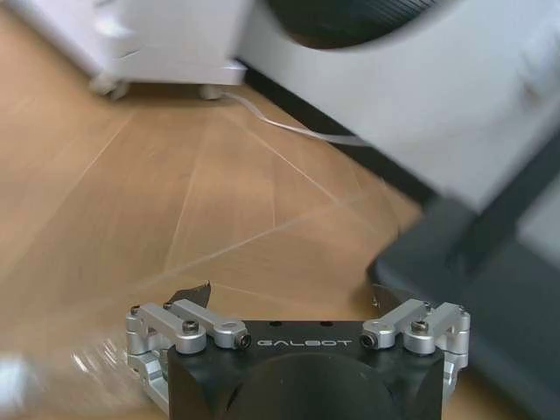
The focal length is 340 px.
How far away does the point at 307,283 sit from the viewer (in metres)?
0.471

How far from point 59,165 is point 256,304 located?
34.0cm

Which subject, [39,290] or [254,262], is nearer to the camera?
[39,290]

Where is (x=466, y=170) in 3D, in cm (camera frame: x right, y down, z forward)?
(41.9, -9.3, 74.8)

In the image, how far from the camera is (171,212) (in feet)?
1.607

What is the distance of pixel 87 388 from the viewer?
0.908 feet

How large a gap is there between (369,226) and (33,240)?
20.60 inches

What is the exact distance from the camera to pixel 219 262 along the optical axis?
0.445 metres

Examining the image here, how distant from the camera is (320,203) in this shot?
659 mm

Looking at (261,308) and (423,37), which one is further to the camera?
(423,37)

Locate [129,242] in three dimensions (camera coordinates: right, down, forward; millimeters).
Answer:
(-179, 37, 418)

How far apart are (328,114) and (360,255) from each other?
47.4cm

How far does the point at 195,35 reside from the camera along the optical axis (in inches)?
27.38

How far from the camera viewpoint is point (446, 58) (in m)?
0.706

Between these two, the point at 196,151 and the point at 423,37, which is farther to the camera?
the point at 423,37

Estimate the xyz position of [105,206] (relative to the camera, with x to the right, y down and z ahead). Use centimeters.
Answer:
(-22.6, -0.8, 45.1)

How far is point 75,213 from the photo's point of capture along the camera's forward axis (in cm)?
42.2

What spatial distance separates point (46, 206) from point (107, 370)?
0.233 metres

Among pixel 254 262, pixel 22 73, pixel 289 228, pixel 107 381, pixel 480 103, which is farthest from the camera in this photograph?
pixel 480 103

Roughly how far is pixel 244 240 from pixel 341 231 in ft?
0.659

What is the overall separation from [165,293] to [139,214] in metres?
0.136

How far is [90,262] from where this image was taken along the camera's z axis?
376mm

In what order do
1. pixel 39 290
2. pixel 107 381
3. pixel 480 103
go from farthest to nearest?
pixel 480 103
pixel 39 290
pixel 107 381
